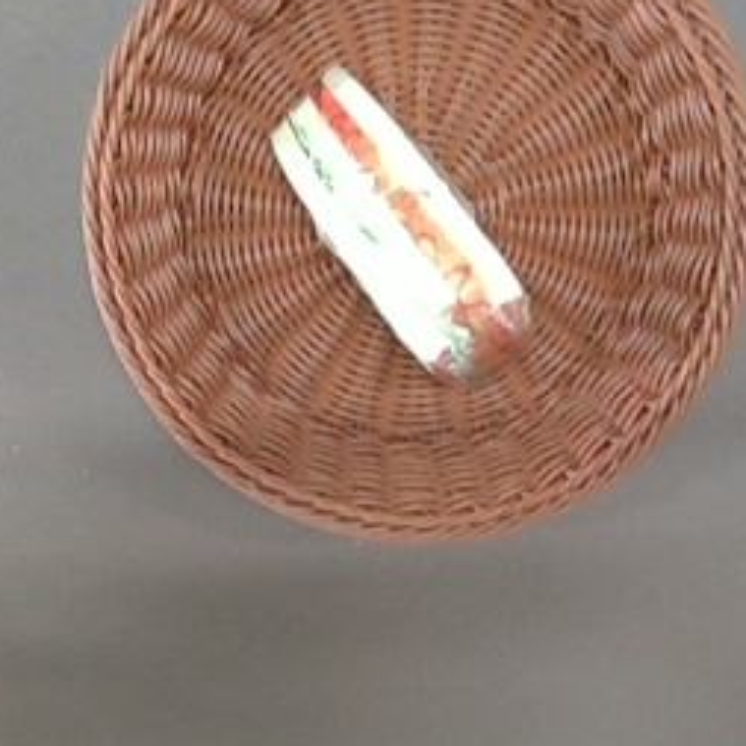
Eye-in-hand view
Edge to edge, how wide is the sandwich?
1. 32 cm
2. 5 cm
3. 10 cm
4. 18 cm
2
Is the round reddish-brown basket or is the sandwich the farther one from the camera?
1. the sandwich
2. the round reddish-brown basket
2
